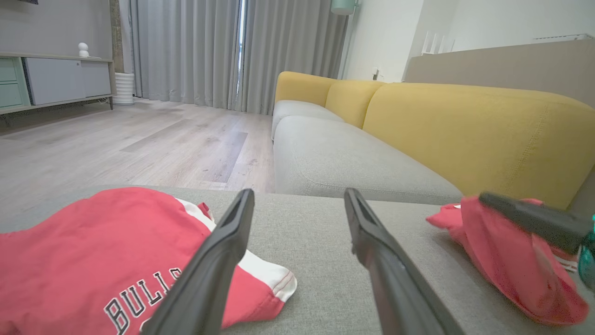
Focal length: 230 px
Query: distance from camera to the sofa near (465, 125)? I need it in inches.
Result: It's roughly 31 in from the lens.
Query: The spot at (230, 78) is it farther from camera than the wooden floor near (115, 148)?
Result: yes
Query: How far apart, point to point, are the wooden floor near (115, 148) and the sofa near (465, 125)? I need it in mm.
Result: Somewhere around 1871 mm.
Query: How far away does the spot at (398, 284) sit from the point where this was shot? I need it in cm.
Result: Maybe 6 cm.
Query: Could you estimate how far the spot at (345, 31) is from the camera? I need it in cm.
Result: Roughly 323 cm.
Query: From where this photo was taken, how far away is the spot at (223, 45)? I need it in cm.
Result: That's 313 cm.
